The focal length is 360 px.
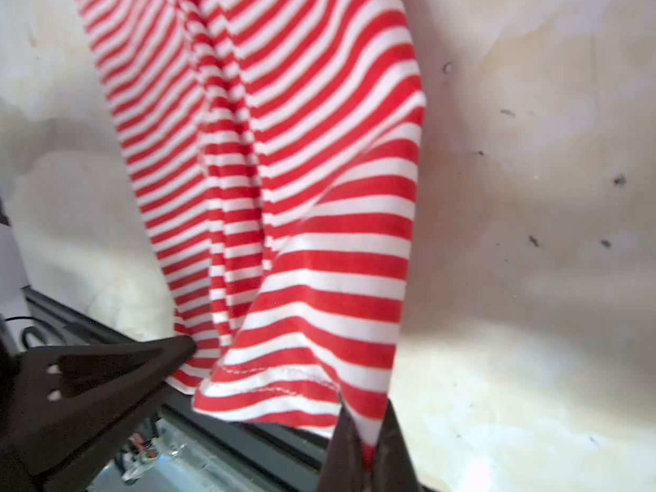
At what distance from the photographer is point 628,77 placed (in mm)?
72

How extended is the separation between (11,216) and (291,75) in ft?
1.875

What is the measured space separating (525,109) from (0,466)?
24.1cm

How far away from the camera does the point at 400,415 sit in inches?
6.09

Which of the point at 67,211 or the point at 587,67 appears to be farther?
the point at 67,211

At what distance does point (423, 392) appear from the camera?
142 mm

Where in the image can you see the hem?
(273, 375)

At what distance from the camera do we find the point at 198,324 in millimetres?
226

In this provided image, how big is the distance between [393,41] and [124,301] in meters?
0.321

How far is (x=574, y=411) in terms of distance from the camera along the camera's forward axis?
4.12 inches

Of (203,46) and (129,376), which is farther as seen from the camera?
(129,376)

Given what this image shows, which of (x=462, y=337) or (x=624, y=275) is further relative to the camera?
(x=462, y=337)

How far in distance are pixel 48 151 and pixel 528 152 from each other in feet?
1.358

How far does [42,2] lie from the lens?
0.897 feet

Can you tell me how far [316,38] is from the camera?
11.4cm

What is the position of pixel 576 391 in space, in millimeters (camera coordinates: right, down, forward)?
(75, 41, 102)

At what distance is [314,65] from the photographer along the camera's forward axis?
11.7 cm

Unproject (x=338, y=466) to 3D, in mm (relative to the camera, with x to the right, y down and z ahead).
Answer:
(3, 40, 73)
